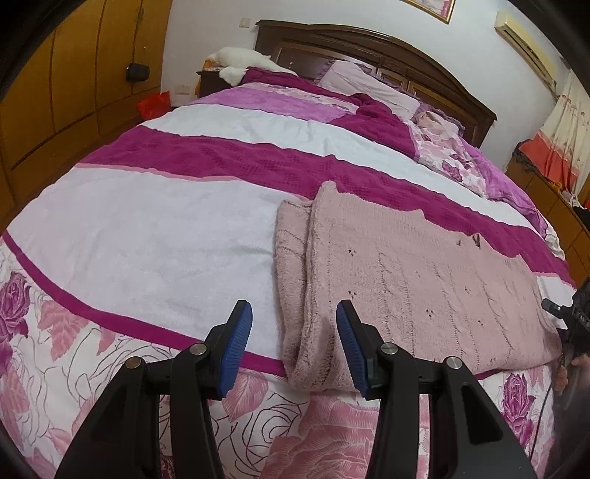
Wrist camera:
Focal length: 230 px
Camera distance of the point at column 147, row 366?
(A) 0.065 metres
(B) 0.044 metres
A
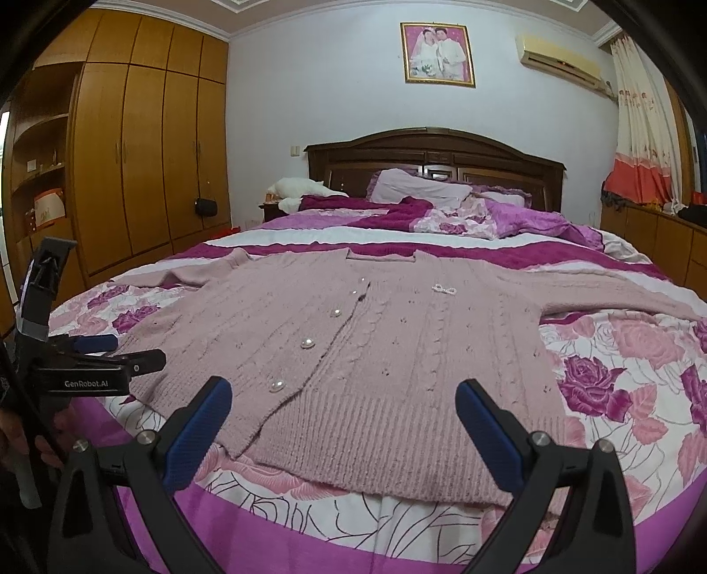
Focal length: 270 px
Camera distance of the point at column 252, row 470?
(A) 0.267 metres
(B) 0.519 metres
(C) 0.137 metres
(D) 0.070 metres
C
